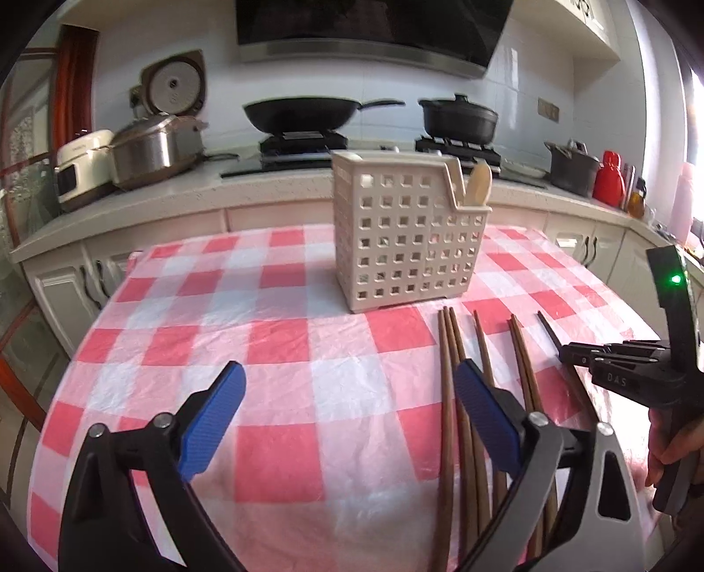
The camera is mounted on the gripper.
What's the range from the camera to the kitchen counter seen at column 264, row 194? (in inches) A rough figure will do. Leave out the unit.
16

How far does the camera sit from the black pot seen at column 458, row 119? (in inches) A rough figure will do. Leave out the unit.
23

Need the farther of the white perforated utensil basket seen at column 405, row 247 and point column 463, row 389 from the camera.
white perforated utensil basket seen at column 405, row 247

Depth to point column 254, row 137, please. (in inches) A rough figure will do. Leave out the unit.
33

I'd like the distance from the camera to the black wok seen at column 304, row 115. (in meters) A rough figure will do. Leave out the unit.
0.53

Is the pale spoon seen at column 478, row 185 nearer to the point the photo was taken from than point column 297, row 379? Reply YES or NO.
NO

